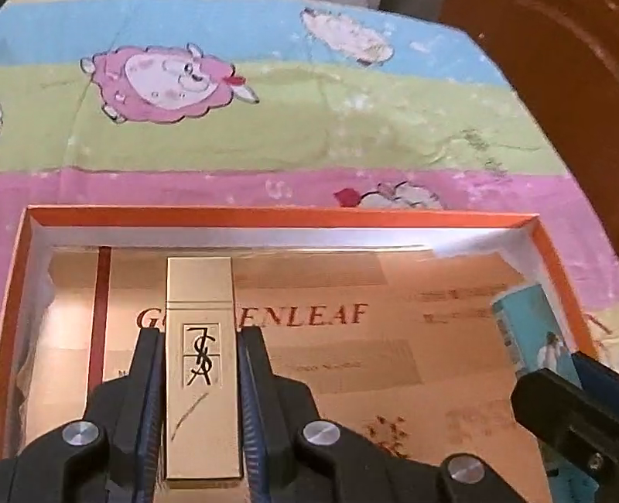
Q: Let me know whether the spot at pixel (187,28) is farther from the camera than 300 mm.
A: yes
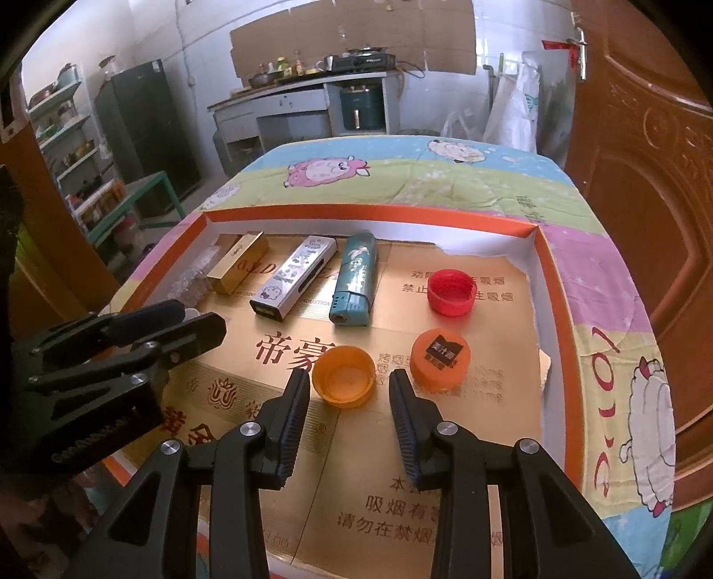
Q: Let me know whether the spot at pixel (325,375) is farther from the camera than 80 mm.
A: yes
